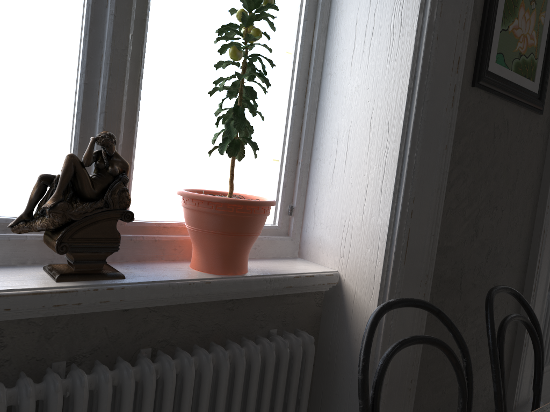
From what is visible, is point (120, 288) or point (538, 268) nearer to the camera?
point (120, 288)

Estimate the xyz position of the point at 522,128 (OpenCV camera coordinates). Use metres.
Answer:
(0.86, -0.29, 1.79)

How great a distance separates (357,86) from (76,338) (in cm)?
104

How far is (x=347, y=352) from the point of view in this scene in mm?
1448

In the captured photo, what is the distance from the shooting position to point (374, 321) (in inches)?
43.2

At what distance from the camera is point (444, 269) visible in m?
1.58

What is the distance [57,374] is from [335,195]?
2.97ft

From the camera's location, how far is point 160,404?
1130 millimetres

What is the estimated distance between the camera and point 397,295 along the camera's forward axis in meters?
1.38

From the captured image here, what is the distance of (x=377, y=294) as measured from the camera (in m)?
1.37

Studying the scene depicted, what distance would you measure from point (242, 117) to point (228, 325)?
0.57 metres

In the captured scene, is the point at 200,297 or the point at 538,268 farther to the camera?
the point at 538,268

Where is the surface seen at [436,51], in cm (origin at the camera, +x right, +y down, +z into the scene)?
(40, -44, 134)

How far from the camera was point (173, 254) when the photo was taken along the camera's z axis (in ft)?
4.39

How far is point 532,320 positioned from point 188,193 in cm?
122

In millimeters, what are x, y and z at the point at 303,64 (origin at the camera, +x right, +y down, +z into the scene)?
(27, -470, 1579)

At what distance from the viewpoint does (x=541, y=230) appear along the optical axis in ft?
6.40

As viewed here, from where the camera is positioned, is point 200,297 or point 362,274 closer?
point 200,297

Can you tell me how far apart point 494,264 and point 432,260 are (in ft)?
1.56

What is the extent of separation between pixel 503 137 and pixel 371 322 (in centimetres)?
98

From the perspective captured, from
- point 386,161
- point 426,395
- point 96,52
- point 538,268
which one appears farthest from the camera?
point 538,268

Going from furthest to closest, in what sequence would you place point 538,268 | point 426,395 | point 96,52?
point 538,268 → point 426,395 → point 96,52

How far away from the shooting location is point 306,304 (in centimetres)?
149
